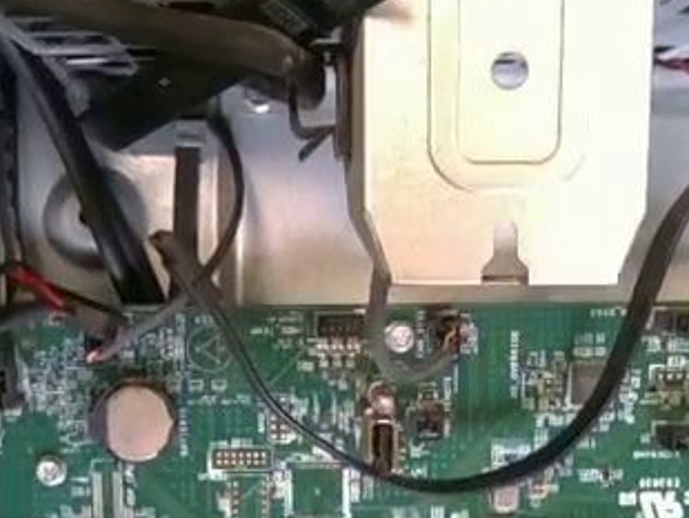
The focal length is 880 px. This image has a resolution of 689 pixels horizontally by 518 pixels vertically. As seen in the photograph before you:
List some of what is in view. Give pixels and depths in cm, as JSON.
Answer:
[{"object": "green board", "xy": [596, 514], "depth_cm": 23.9}]

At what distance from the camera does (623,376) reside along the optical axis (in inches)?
8.84

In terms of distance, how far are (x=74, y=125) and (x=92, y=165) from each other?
0.011 metres

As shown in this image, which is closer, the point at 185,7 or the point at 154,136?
the point at 185,7

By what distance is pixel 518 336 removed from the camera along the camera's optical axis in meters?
0.237

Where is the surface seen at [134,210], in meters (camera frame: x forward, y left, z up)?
(0.247, 0.059, 0.014)

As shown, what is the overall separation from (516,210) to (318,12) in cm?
4.7

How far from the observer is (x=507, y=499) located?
23.5 centimetres

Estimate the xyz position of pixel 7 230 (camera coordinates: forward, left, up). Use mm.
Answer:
(236, 92, 8)

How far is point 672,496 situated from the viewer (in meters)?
0.240

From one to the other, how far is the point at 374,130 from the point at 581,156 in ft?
0.116

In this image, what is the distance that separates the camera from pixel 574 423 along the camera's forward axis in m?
0.228

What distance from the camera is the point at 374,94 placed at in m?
0.151

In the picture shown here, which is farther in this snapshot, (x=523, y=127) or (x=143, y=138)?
(x=143, y=138)

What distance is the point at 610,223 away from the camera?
154 millimetres

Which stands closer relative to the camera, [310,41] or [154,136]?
[310,41]

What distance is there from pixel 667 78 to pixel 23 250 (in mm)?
184

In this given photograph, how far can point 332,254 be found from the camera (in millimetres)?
248
